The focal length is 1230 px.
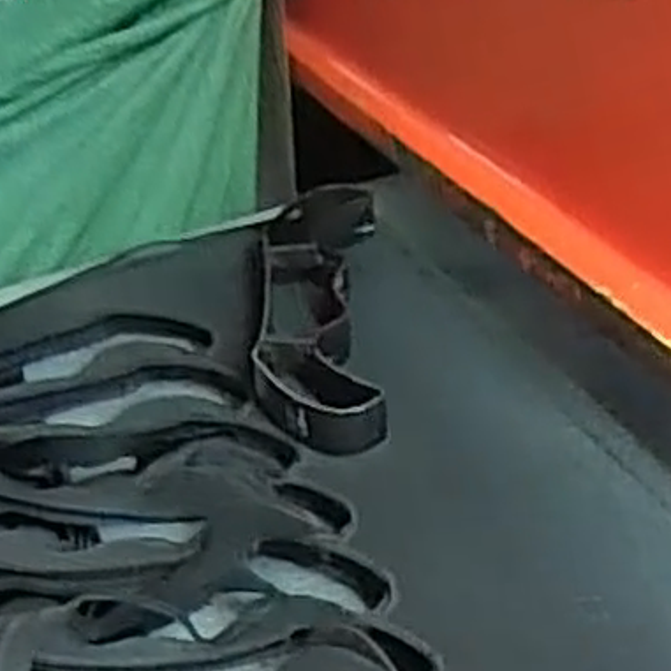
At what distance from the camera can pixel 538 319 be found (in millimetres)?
756

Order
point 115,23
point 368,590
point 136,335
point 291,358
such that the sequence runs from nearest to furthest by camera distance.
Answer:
point 368,590
point 291,358
point 136,335
point 115,23

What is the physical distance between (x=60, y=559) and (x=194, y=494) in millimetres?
92

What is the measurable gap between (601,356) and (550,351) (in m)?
0.033

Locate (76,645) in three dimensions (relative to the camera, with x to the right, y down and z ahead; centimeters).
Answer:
(-11.7, 14.0, 54.3)

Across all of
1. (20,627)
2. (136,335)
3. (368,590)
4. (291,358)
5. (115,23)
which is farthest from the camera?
(115,23)

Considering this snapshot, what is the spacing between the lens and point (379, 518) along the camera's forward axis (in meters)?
0.621

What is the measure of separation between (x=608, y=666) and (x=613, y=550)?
6.7 cm

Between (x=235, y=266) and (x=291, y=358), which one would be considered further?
(x=235, y=266)

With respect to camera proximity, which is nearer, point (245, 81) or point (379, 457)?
point (379, 457)

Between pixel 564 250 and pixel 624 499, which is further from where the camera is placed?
pixel 564 250

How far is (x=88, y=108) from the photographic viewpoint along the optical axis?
0.851 metres

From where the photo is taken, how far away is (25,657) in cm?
52.5

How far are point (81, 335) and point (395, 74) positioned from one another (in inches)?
10.71

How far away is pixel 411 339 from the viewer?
0.723m

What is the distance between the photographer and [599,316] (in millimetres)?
653

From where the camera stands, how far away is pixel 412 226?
0.845 m

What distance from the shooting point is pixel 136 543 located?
0.607 metres

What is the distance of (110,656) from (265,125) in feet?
1.600

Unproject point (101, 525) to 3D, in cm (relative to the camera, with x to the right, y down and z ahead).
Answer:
(-12.2, 9.9, 62.9)

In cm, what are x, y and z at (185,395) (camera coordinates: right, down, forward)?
(-8.6, 3.4, 70.8)

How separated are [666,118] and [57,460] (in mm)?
349

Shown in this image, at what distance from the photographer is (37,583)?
0.580 metres
